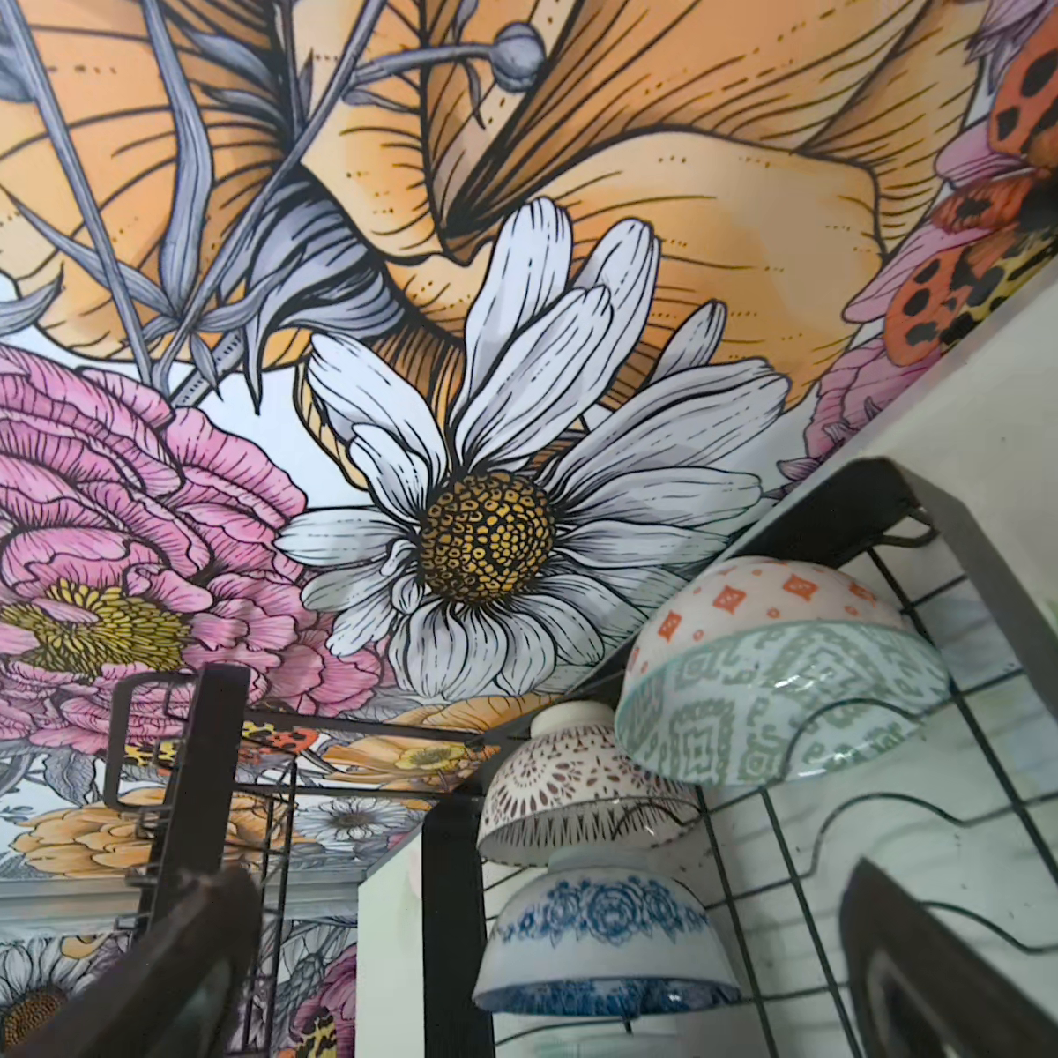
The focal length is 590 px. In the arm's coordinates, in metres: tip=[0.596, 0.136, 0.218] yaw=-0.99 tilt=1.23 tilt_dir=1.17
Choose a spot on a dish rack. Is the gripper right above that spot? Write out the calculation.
Dish rack: at (871, 519)
Where the gripper would land: (1028, 873)
Error right in the image: about -0.014 m
Error up in the image: about 0.118 m
Image right, in the arm's axes = (cos(yaw), sin(yaw)) = (cos(-0.99), sin(-0.99)) = (0.549, -0.836)
Image up, in the arm's axes = (-sin(yaw), cos(yaw)) = (0.836, 0.549)
Move = error right * image right + error up * image up = -0.014 * (0.549, -0.836) + 0.118 * (0.836, 0.549) = (0.091, 0.076) m
New position = tip + move = (0.596, 0.136) + (0.091, 0.076) = (0.687, 0.212) m
Distance to move = sqrt(0.091^2 + 0.076^2) = 0.119 m
Lined up (within 0.02 m)? 0.119 >= 0.02, so no
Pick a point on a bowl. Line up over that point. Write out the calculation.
Bowl: at (600, 942)
Where the gripper would land: (1028, 873)
Error right in the image: about -0.120 m
Error up in the image: about -0.023 m
Image right, in the arm's axes = (cos(yaw), sin(yaw)) = (cos(-0.99), sin(-0.99)) = (0.549, -0.836)
Image up, in the arm's axes = (-sin(yaw), cos(yaw)) = (0.836, 0.549)
Move = error right * image right + error up * image up = -0.120 * (0.549, -0.836) + (-0.023) * (0.836, 0.549) = (-0.085, 0.088) m
New position = tip + move = (0.596, 0.136) + (-0.085, 0.088) = (0.511, 0.224) m
Distance to move = sqrt((-0.085)^2 + 0.088^2) = 0.122 m
Lined up before the move (within 0.02 m)? 0.122 >= 0.02, so no
